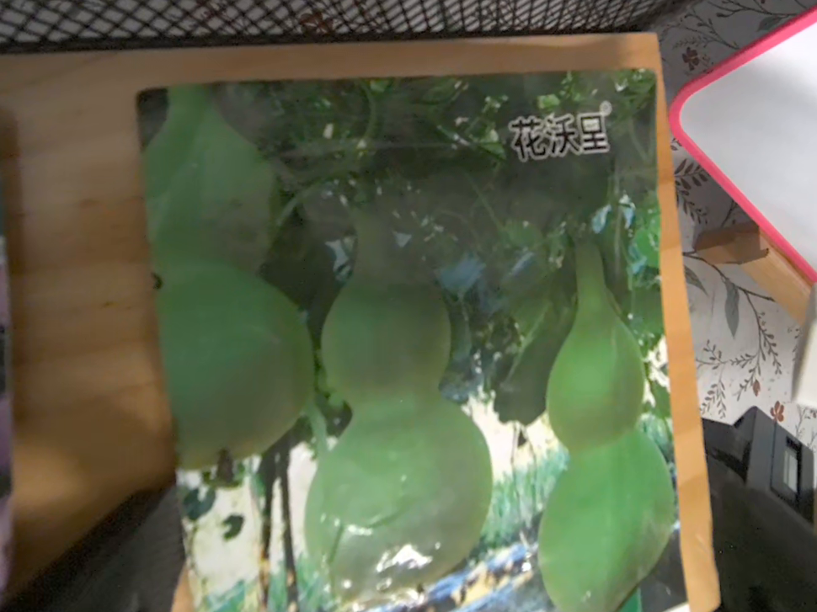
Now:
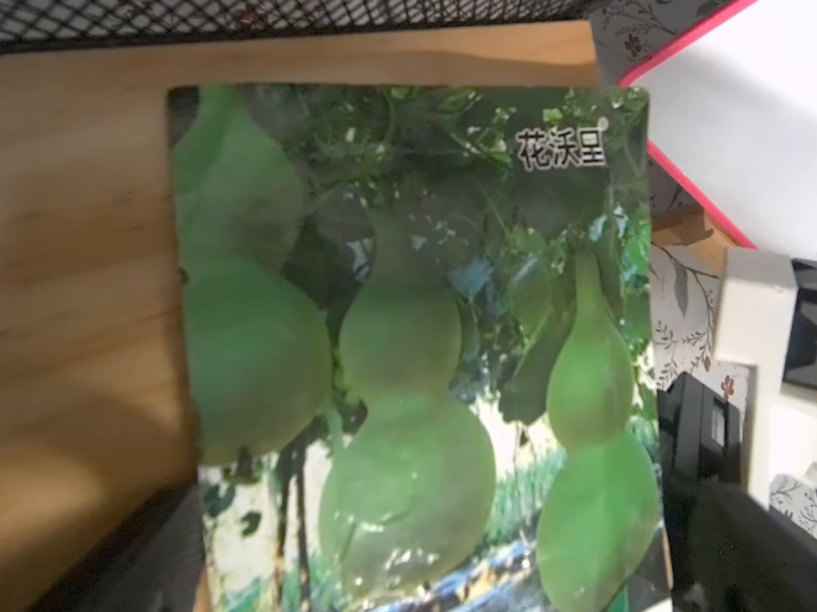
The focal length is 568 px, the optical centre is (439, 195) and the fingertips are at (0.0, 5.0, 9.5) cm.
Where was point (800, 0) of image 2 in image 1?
out of view
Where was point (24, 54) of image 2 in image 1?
[110, 51]
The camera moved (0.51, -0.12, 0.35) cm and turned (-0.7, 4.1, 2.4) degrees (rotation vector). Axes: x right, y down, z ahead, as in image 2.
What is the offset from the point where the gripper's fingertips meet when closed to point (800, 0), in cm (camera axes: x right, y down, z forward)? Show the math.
Match in image 1: out of view, so can't triangulate
Estimated depth ≈ 25.2 cm
Right of the camera ≈ 16.0 cm
Down from the camera ≈ -8.1 cm
From the fingertips = (right, down, depth) - fingertips = (16.0, -8.1, 25.2) - (0.0, 5.0, 9.5) = (16.0, -13.1, 15.7) cm
Would the fingertips close on that exact spot? no
